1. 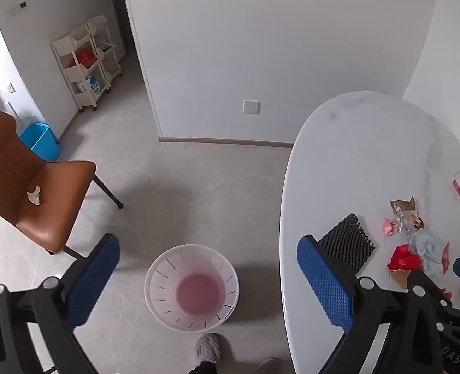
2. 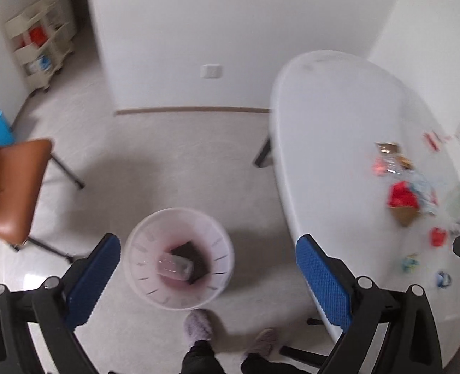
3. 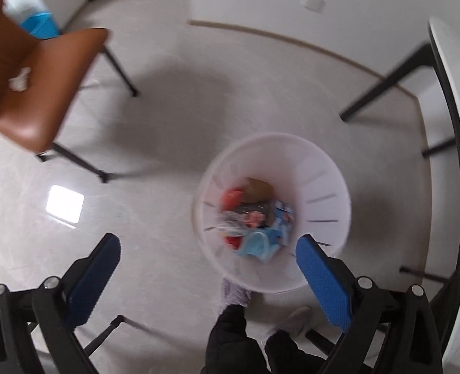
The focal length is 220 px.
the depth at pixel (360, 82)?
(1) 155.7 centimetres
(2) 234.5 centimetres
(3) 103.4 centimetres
(3)

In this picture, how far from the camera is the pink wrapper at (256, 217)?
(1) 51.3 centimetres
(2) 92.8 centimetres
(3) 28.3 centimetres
(1)

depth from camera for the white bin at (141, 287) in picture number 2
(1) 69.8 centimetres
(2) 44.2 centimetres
(2)

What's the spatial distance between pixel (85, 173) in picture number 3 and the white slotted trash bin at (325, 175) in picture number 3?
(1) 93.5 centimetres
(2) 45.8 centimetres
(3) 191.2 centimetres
(1)

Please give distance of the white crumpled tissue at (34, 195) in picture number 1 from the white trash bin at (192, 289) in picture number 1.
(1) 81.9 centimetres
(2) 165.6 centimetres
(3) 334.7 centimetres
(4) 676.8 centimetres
(1)

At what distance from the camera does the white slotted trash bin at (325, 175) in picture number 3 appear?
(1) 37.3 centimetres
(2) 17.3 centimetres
(1)

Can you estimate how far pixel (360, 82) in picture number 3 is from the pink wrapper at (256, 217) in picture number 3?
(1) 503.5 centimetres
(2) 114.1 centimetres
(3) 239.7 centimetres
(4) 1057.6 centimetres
(2)

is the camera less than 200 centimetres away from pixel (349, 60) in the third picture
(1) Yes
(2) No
(1)

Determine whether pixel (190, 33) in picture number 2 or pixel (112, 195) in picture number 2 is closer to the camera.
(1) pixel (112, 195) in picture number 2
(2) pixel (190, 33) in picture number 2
(2)

